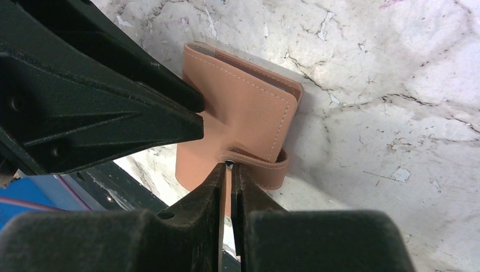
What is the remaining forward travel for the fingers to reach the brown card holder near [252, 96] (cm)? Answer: 1.8 centimeters
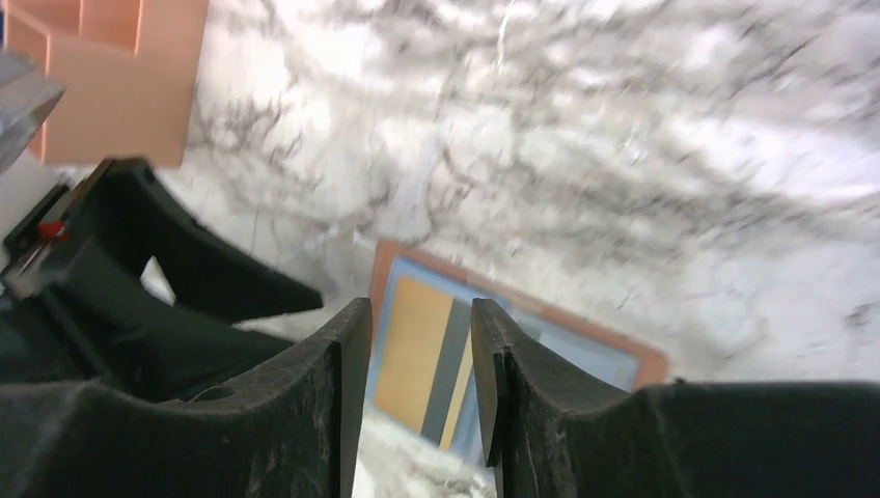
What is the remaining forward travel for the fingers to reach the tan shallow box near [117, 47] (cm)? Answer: 20.8 centimeters
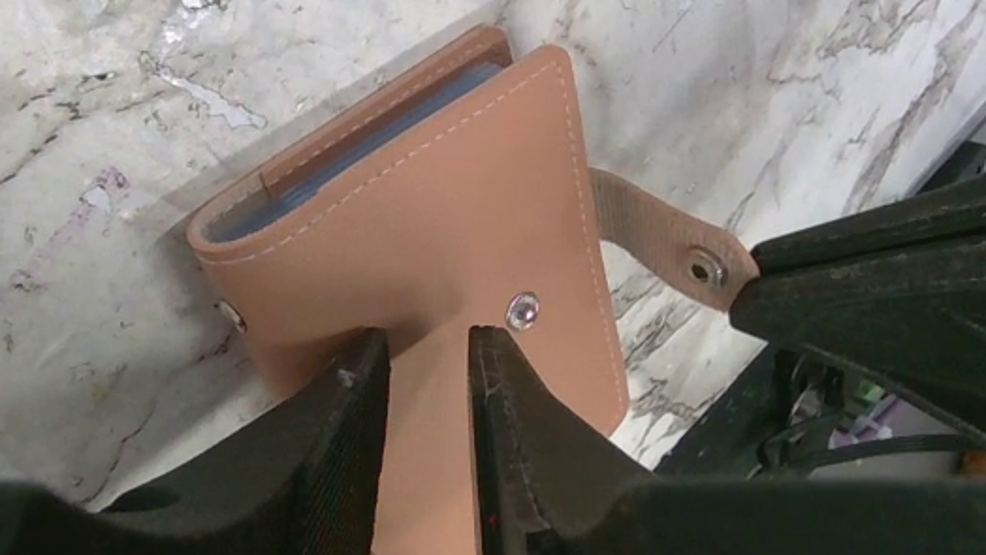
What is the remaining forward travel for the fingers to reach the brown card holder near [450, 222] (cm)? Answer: 1.7 centimeters
